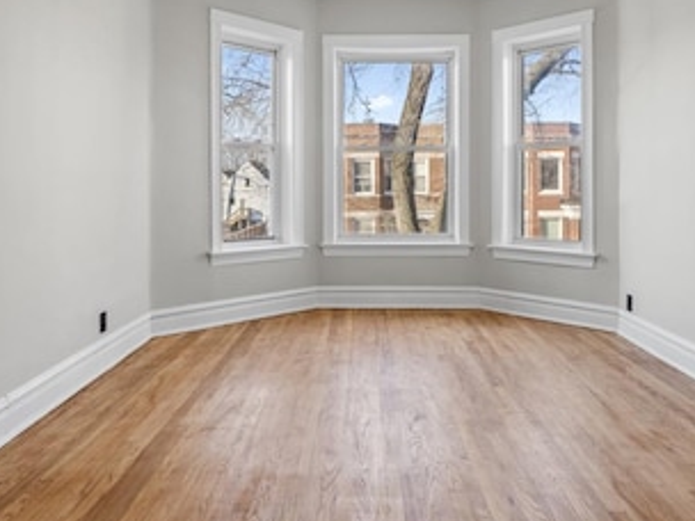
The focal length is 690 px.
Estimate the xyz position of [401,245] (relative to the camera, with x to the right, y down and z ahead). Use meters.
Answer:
(0.45, -0.14, 5.73)

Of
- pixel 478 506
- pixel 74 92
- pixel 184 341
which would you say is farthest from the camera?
pixel 184 341

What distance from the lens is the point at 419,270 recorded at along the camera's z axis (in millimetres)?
5741

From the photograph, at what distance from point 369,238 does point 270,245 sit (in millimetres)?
871

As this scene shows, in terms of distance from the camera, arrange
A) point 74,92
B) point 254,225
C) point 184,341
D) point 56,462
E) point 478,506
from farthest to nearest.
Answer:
point 254,225
point 184,341
point 74,92
point 56,462
point 478,506

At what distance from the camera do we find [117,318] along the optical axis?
13.5 ft

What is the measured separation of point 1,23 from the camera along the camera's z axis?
2708mm

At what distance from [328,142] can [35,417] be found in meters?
3.26

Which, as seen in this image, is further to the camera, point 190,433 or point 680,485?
point 190,433

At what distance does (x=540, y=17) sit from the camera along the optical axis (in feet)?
16.7

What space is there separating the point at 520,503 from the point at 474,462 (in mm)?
341

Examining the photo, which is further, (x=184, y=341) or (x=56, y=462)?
(x=184, y=341)

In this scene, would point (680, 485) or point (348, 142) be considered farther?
point (348, 142)

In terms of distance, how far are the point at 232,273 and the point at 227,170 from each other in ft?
2.56

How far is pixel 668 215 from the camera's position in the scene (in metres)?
4.00

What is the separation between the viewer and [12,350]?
289 centimetres

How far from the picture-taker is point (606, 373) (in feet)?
12.4

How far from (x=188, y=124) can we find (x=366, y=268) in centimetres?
189

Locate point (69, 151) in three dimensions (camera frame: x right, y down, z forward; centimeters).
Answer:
(-135, -54, 340)

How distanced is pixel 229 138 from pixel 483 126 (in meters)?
2.05

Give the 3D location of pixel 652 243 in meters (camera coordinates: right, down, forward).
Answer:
(1.90, -0.11, 4.24)

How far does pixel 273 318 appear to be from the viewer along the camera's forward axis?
5333 millimetres

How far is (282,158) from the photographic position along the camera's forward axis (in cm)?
554
